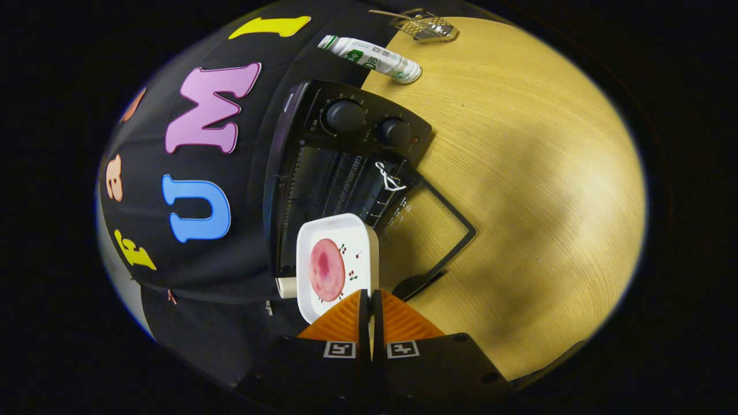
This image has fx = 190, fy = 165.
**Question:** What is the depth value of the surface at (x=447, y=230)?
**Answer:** Looking through the camera, the surface at (x=447, y=230) is about 0.225 metres away.

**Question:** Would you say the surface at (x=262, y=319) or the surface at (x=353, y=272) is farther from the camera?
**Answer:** Of the surface at (x=262, y=319) and the surface at (x=353, y=272), the one with the larger depth is the surface at (x=262, y=319).

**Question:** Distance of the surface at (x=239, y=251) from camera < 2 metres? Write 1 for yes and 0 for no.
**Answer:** 1

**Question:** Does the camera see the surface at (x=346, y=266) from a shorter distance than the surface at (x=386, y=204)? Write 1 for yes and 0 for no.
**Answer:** 1

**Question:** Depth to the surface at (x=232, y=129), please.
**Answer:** The estimated depth of the surface at (x=232, y=129) from the camera is 0.416 metres.

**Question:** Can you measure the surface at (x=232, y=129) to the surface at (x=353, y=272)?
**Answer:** The direct distance between the surface at (x=232, y=129) and the surface at (x=353, y=272) works out to 0.629 metres.

